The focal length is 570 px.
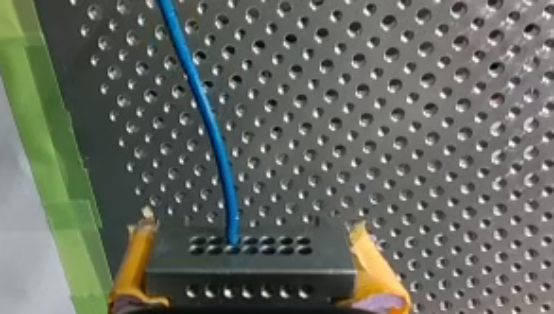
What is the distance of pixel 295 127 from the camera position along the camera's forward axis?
1.272 feet

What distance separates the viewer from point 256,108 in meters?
0.384

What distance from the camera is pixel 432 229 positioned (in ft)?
1.363

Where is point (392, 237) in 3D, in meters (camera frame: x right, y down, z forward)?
(0.084, 0.059, 0.421)

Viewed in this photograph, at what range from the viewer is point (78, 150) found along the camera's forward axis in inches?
16.04

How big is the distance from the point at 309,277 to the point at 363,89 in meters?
0.281

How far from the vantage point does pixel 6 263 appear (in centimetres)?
46.4

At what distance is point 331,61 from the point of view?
0.370m

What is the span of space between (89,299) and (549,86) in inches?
14.89

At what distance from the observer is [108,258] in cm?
44.9

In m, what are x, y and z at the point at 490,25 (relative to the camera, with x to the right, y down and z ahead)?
(0.126, -0.078, 0.351)

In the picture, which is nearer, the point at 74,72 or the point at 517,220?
the point at 74,72

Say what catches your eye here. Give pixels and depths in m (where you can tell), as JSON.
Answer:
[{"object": "cable", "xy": [201, 87]}, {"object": "dark connector block", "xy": [252, 271], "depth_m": 0.110}]

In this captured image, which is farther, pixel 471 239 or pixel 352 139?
pixel 471 239

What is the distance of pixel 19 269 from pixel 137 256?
1.311ft

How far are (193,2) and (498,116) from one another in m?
0.206

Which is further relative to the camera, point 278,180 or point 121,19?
point 278,180

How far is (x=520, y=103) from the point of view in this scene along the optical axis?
14.58 inches
